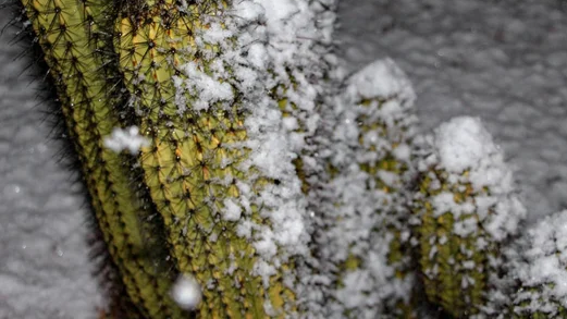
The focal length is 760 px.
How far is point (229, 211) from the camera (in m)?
0.51
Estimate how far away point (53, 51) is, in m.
0.49
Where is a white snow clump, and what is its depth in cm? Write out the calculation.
Pixel: (125, 139)
Edges: (103, 140), (148, 139)
Span in pixels = sqrt((148 - 103)**2 + (140 - 139)**2) = 45 px
Physical span ~ 3.0 cm
Distance = focal length * physical span / span in pixels = 760 * 3.0 / 45 = 50.7 cm
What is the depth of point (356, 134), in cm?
66.4
